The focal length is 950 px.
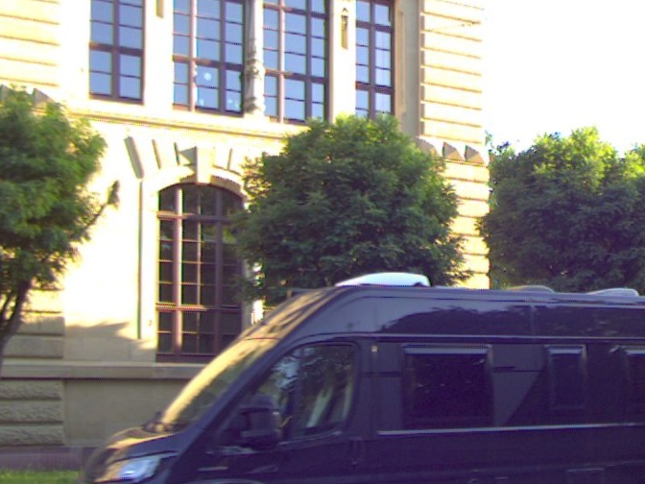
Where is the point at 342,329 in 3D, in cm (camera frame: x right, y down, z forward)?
(16, 65, 727)

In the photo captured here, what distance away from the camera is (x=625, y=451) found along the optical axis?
793cm

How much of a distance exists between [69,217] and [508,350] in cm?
792

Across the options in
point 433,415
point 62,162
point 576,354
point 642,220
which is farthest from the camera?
point 642,220

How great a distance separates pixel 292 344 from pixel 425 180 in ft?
26.3

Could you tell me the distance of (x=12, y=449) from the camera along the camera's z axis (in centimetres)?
1765

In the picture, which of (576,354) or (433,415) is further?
(576,354)

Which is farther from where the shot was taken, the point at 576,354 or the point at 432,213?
the point at 432,213

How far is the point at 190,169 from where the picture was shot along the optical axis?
19.9m

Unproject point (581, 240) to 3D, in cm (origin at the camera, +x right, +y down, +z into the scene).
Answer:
(432, -5, 1548)

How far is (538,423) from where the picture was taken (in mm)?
7581

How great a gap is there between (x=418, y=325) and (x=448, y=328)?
289 millimetres

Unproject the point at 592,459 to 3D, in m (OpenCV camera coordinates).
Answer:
(2.34, 1.79, 7.82)

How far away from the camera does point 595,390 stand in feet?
25.7

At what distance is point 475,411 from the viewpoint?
24.3 ft

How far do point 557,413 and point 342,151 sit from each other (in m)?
7.57

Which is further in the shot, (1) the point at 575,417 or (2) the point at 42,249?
(2) the point at 42,249

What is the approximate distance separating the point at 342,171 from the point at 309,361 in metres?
5.33

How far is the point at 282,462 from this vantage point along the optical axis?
694 centimetres

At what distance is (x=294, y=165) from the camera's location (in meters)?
14.6

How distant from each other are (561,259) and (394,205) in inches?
155

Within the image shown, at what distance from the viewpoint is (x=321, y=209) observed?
46.0ft

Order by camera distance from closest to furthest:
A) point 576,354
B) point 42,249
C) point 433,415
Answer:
point 433,415, point 576,354, point 42,249
